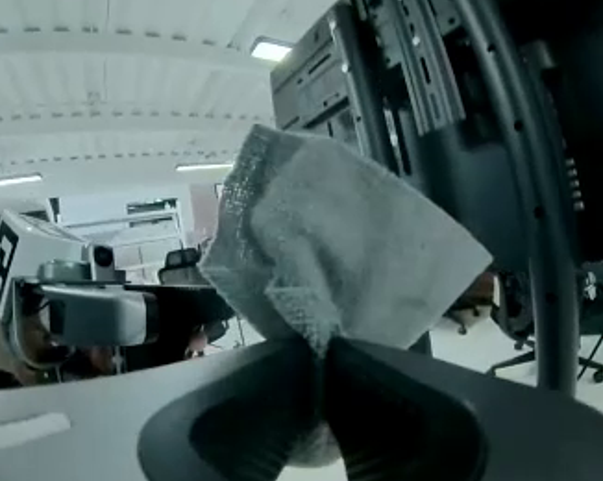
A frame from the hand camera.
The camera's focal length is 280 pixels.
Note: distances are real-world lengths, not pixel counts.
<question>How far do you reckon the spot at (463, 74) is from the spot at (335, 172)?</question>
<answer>36.9 centimeters.</answer>
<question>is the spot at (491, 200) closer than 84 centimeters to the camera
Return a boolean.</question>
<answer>True</answer>
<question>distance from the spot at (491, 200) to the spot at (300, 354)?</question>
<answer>38.0 centimeters.</answer>
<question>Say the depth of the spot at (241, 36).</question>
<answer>208.4 centimeters.</answer>
